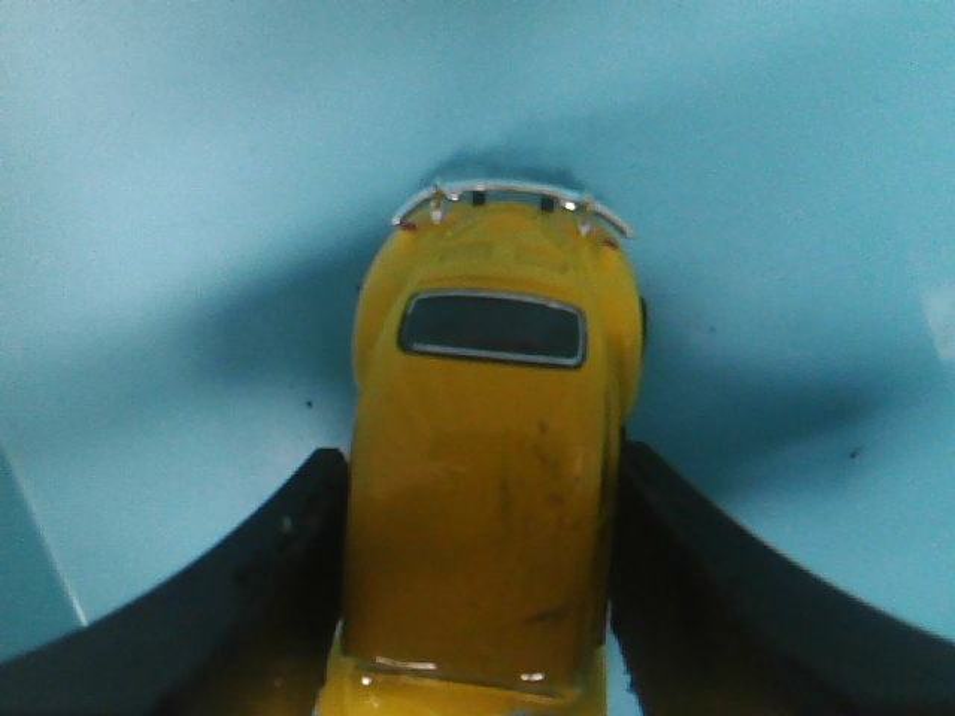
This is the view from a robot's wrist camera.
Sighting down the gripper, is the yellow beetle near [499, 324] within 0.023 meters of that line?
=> no
